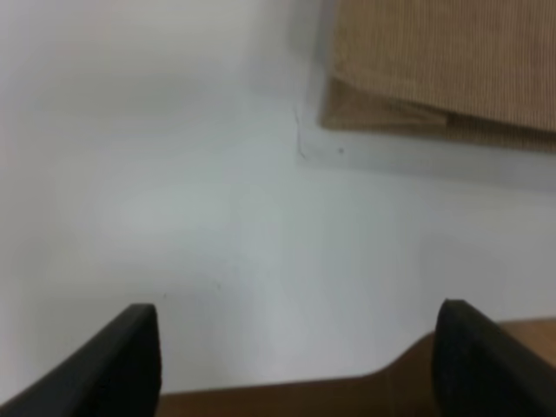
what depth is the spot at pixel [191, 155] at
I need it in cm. 34.9 cm
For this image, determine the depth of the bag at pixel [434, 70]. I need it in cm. 32.0 cm
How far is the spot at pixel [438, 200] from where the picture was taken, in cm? 34.7 cm
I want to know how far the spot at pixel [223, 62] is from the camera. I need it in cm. 36.9 cm
